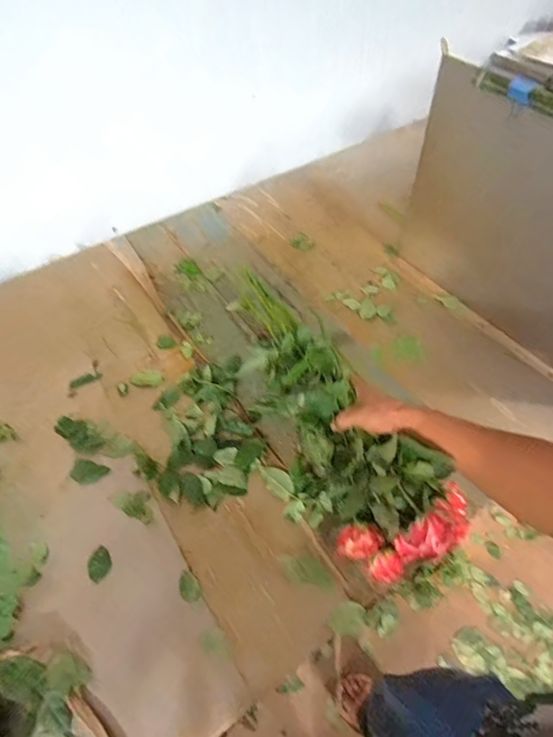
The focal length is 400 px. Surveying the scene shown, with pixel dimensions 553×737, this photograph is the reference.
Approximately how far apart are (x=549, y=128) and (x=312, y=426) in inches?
20.52

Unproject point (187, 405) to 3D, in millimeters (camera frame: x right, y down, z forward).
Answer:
(-160, 66, 730)

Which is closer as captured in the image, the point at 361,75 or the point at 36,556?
the point at 36,556

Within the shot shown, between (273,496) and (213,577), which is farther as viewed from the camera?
(273,496)

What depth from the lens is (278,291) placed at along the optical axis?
904 mm

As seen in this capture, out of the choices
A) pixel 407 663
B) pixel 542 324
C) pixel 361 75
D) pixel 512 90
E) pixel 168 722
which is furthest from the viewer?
pixel 361 75

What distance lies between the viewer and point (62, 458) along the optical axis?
681mm

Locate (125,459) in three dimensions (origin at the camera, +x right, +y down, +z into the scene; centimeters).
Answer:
(-25.2, 15.2, 67.3)

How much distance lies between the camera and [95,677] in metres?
0.504

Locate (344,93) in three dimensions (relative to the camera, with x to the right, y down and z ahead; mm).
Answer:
(273, -1096, 1609)

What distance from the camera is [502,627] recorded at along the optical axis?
111.9cm

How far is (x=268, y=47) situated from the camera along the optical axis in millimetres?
1471

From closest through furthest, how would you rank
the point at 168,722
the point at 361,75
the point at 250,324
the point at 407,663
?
the point at 168,722, the point at 250,324, the point at 407,663, the point at 361,75

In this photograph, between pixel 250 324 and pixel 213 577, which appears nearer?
pixel 213 577

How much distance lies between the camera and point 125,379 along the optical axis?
77.7 centimetres

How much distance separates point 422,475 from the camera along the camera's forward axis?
1.678 feet

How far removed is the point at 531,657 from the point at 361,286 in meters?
1.079

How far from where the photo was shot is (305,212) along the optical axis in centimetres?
109.0

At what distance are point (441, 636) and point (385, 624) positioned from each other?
0.155 m

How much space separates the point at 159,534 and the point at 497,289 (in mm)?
682

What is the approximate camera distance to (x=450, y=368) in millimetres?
772

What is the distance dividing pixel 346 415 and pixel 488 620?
97.3 centimetres

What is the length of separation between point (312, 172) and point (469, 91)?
58.3cm
